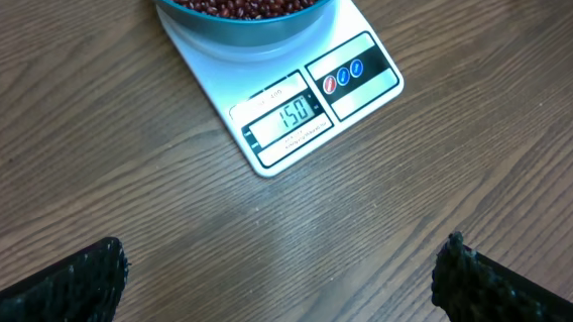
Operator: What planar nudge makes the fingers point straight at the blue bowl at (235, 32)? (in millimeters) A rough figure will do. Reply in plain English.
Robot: Correction is 32 millimeters left and 43 millimeters up.
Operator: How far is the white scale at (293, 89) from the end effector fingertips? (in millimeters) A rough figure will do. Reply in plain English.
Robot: Something like 188 millimeters.
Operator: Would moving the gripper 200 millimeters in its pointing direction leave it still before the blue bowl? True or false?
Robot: false
